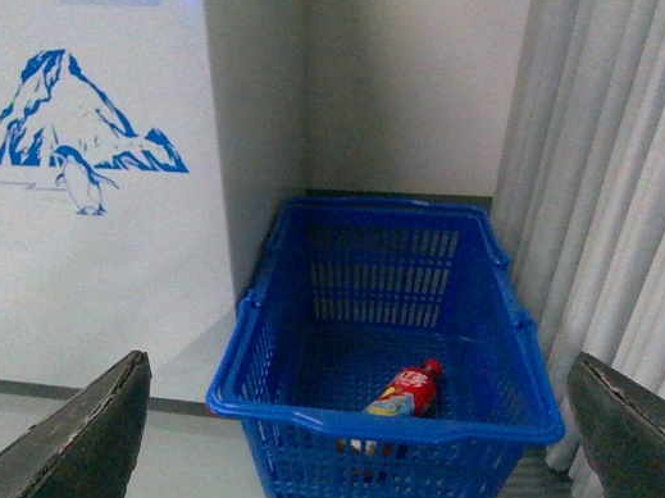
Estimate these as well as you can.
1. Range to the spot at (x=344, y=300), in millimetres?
Estimated at 928 mm.
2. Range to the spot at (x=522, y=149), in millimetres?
Estimated at 837 mm.
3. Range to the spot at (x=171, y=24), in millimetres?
Estimated at 457 mm.
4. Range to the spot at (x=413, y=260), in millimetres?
Estimated at 884 mm.
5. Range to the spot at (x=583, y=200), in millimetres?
Estimated at 623 mm.
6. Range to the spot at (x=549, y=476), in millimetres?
Estimated at 701 mm.
